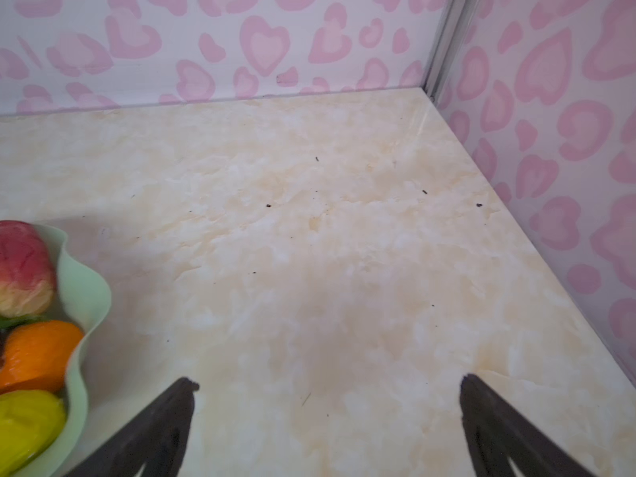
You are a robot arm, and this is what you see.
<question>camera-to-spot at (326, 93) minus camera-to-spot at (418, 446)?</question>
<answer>approximately 28.0 centimeters</answer>
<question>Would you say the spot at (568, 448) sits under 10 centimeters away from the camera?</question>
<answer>no</answer>
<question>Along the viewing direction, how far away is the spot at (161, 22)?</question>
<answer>approximately 36.3 centimeters</answer>
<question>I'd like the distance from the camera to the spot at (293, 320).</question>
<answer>approximately 24.4 centimeters</answer>
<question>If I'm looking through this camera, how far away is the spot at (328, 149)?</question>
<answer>approximately 36.9 centimeters</answer>
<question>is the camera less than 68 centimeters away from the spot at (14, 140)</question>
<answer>yes</answer>
